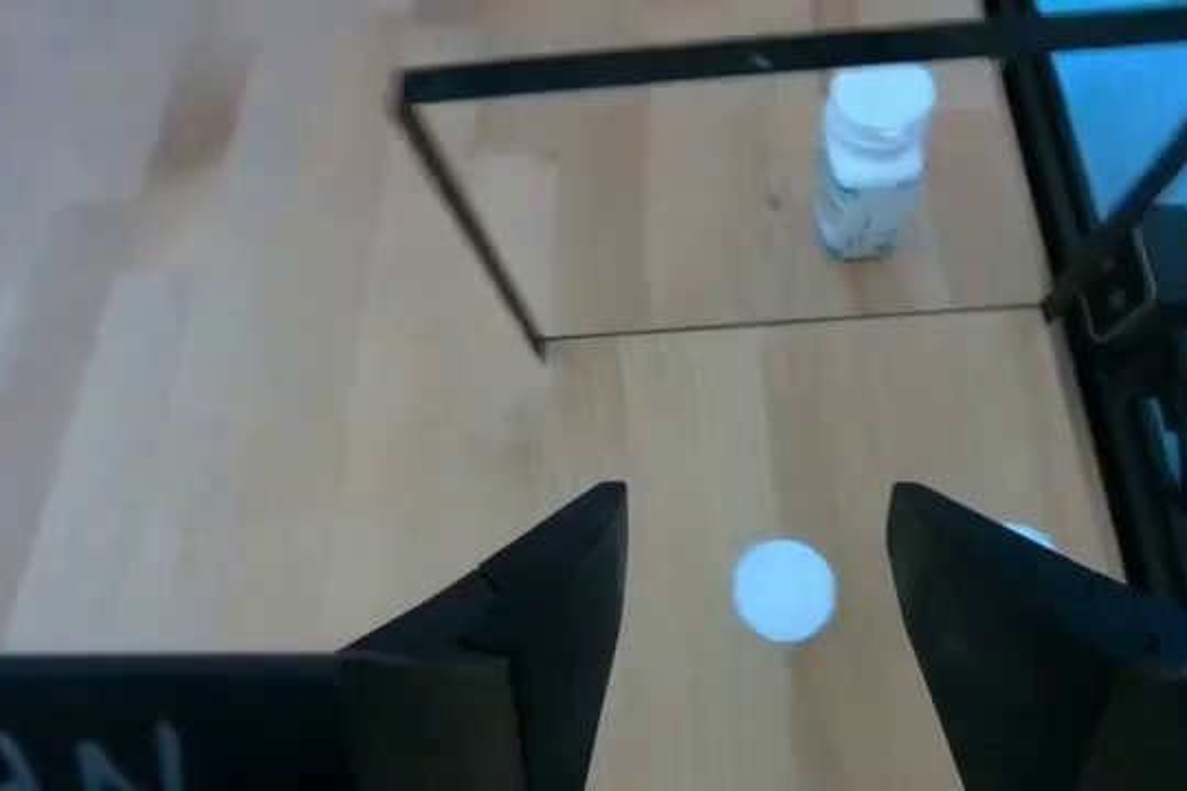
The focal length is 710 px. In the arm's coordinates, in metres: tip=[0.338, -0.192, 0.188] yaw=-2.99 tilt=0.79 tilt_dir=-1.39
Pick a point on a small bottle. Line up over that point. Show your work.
Small bottle: at (878, 106)
Going straight down, the gripper lands at: (742, 612)
Error right in the picture: about 0.057 m
Error up in the picture: about 0.190 m
Picture right, in the arm's axes = (cos(yaw), sin(yaw)) = (cos(-2.99), sin(-2.99)) = (-0.989, -0.151)
Picture up, in the arm's axes = (-sin(yaw), cos(yaw)) = (0.151, -0.989)
Move = error right * picture right + error up * picture up = 0.057 * (-0.989, -0.151) + 0.190 * (0.151, -0.989) = (-0.028, -0.197) m
New position = tip + move = (0.338, -0.192) + (-0.028, -0.197) = (0.310, -0.389) m
Length of the move = sqrt((-0.028)^2 + (-0.197)^2) = 0.199 m
Already lined up (within 0.02 m)? 0.199 >= 0.02, so no
